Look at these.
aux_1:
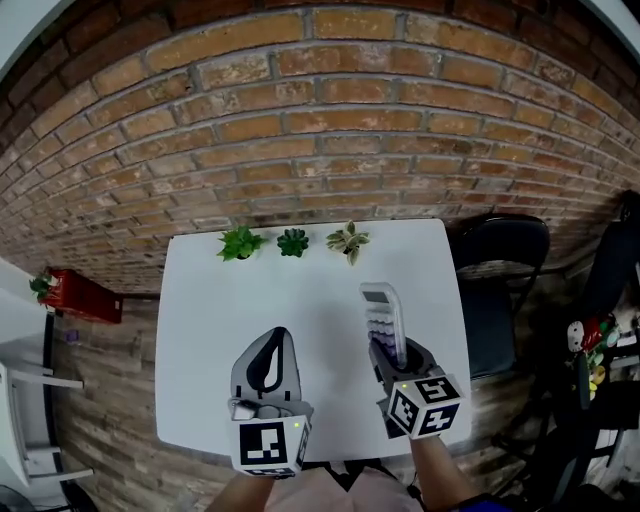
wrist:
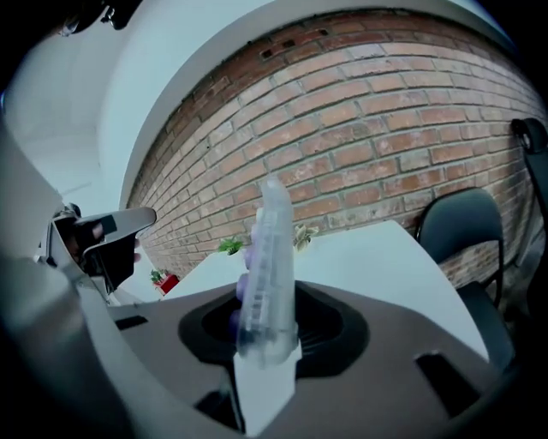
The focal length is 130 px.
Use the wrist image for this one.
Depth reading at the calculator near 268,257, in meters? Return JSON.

{"estimate_m": 0.090}

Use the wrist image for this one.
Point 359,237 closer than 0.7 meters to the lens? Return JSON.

{"estimate": true}

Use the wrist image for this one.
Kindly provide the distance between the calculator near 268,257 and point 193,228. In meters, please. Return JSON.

{"estimate_m": 0.682}

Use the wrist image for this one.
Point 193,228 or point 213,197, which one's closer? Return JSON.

{"estimate": "point 213,197"}

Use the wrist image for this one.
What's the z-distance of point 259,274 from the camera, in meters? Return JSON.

{"estimate_m": 0.082}

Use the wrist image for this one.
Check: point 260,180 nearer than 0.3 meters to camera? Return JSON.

{"estimate": false}

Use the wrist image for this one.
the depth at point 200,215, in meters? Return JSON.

{"estimate_m": 0.559}

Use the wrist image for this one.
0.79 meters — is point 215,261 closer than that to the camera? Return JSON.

{"estimate": true}

